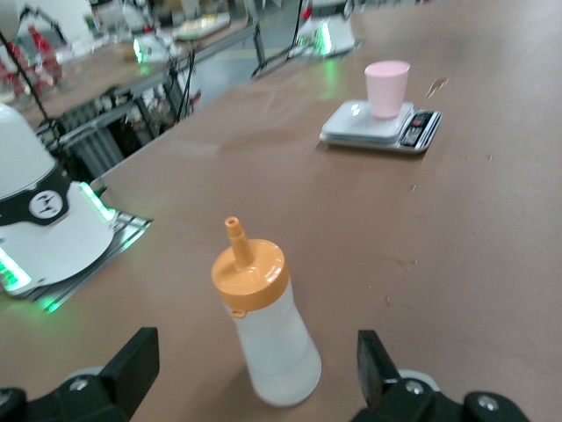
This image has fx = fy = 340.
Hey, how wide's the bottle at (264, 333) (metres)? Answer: 0.047
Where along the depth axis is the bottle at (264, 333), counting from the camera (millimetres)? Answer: 253
